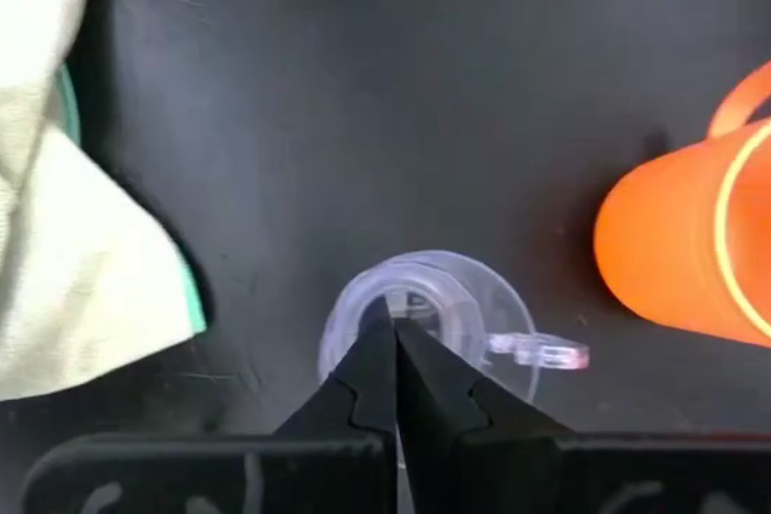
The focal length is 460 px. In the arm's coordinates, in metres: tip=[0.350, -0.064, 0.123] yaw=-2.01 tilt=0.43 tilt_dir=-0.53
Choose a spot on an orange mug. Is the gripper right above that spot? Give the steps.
Orange mug: pixel (710, 244)
Where the gripper would land: (362, 319)
Offset right in the picture ~ 0.112 m
Offset up in the picture ~ 0.027 m
Picture right, in the arm's axes = (cos(yaw), sin(yaw)) = (cos(-2.01), sin(-2.01)) = (-0.425, -0.905)
Picture up, in the arm's axes = (-sin(yaw), cos(yaw)) = (0.905, -0.425)
Move = offset right * picture right + offset up * picture up = 0.112 * (-0.425, -0.905) + 0.027 * (0.905, -0.425) = (-0.023, -0.113) m
New position = tip + move = (0.350, -0.064) + (-0.023, -0.113) = (0.327, -0.177) m
Distance to move = sqrt((-0.023)**2 + (-0.113)**2) = 0.115 m
Lined up (within 0.02 m)? 0.115 >= 0.02, so no
